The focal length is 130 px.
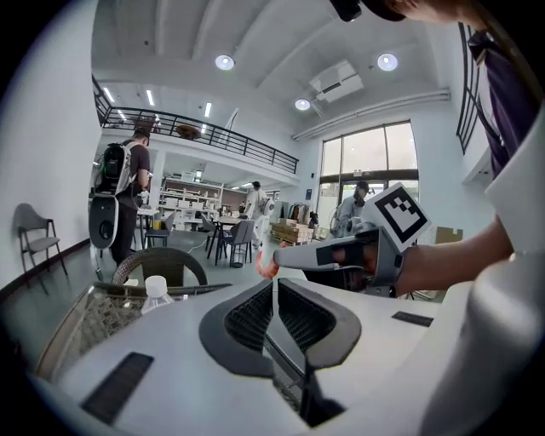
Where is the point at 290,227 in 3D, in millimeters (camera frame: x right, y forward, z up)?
(543, 3831, -315)

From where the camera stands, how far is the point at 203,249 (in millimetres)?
2327

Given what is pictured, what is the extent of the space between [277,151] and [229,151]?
2.068 metres

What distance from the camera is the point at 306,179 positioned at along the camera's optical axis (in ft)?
16.582

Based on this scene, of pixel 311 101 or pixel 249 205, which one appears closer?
pixel 249 205

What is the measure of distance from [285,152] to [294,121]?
1603 mm

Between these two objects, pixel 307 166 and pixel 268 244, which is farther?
pixel 307 166

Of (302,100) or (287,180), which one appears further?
(287,180)

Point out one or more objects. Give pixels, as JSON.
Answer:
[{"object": "shrimp", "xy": [266, 268]}]

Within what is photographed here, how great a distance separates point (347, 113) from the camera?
3.194m

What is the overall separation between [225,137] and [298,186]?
3.460 meters

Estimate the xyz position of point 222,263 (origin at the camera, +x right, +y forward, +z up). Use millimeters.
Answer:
(-811, 1942, -750)

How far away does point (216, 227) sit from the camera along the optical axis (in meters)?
1.998

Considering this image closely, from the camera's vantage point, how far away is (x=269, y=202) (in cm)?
293.3

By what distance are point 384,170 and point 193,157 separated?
5501 mm

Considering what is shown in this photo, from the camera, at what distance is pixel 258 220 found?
3053 mm

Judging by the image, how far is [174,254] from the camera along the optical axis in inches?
26.77

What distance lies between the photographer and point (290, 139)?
5279 millimetres
